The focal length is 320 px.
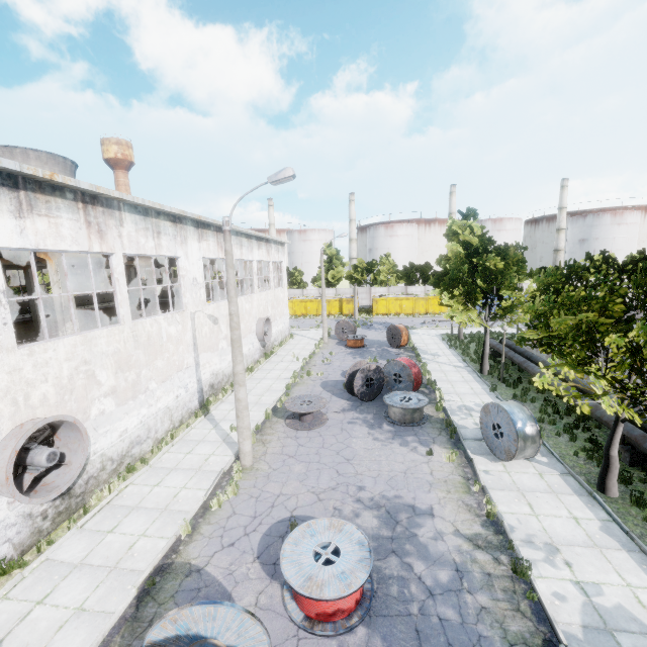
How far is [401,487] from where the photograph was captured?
10.6 metres

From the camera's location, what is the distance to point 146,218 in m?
13.3

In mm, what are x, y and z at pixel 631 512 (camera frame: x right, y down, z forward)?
(8802, 5391, 9250)

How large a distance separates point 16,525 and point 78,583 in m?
2.42

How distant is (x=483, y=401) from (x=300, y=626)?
13.8 m

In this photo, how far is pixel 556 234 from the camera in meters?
76.7

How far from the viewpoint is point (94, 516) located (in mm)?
9883

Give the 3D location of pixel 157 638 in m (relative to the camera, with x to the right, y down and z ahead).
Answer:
(-2.61, 4.94, 5.07)

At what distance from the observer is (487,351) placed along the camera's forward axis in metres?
20.8

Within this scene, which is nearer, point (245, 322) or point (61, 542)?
point (61, 542)

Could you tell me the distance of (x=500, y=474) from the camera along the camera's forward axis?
11.1 meters

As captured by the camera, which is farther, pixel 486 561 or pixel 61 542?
pixel 61 542

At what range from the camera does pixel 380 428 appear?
1458 centimetres

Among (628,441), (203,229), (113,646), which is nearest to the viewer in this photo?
(113,646)

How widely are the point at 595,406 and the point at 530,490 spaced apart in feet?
18.5

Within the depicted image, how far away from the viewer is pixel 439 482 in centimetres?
1080

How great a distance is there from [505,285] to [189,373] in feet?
55.7

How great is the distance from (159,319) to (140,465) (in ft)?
19.1

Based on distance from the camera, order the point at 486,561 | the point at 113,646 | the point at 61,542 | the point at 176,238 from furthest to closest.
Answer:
the point at 176,238 → the point at 61,542 → the point at 486,561 → the point at 113,646

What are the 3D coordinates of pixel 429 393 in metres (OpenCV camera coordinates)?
(5.95, 3.96, 18.23)

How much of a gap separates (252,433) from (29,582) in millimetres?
7501

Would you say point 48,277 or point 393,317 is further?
point 393,317

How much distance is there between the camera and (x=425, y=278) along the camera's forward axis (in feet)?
187
